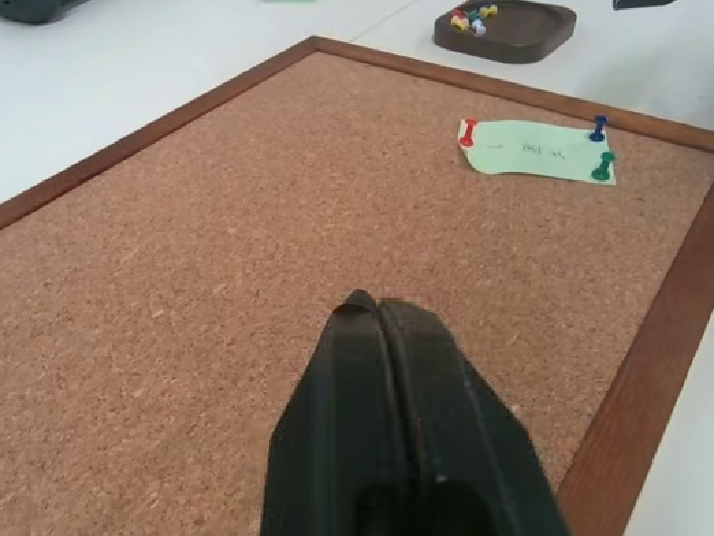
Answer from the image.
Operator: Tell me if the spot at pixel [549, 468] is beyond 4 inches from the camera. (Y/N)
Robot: Y.
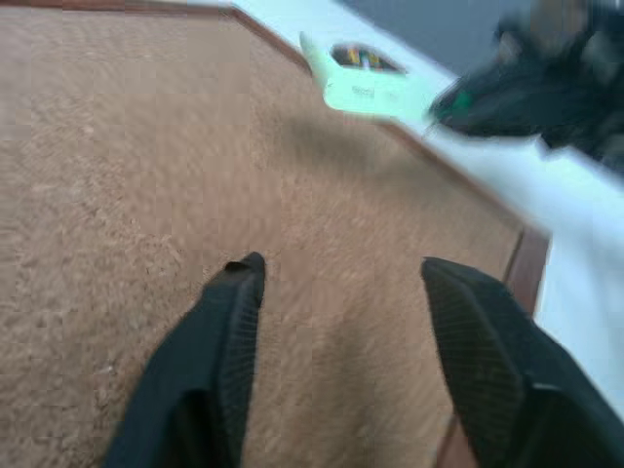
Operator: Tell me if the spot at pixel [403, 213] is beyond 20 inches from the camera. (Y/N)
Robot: N.
